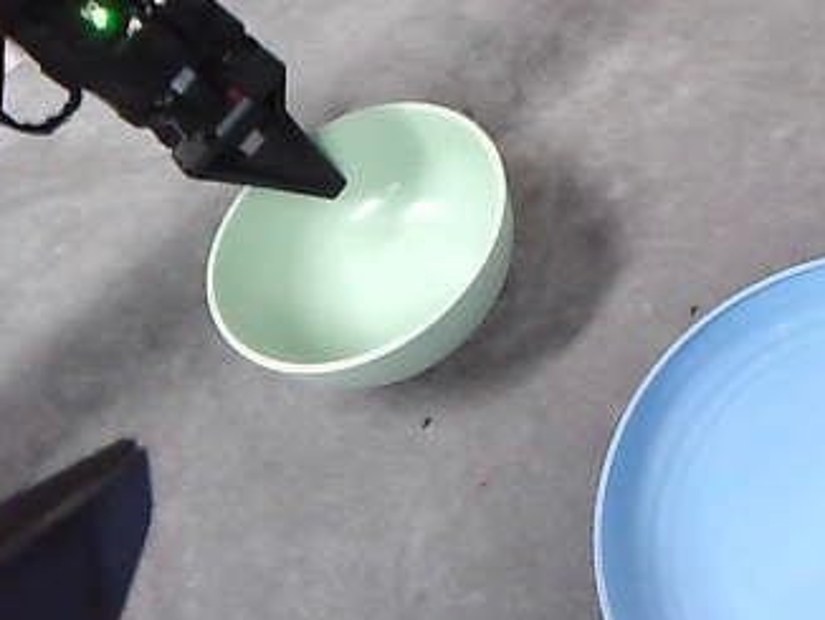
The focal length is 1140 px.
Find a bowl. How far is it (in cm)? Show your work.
Location: (353, 289)
Endpoints: (243, 356), (495, 149)
Size in pixels = √((495 - 243)² + (356 - 149)²) = 326 px
Actual size ≈ 13.7 cm
Depth = focal length × actual size / size in pixels = 1140 × 13.7 / 326 = 47.9 cm
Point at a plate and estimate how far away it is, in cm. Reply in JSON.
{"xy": [803, 593], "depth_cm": 37.7}
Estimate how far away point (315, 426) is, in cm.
50.0
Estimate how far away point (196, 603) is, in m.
0.465
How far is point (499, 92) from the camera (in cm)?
60.1
